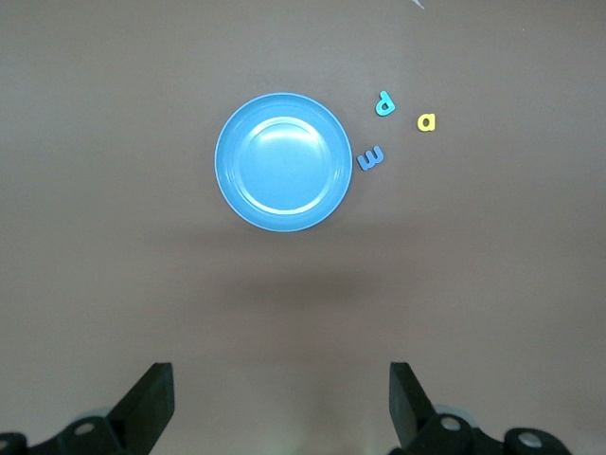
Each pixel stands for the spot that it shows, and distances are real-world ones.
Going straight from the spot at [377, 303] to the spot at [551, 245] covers 0.290 m.
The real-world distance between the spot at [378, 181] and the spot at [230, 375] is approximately 0.406 m.
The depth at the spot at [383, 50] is 0.519 m.
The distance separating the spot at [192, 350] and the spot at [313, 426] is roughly 0.252 m.
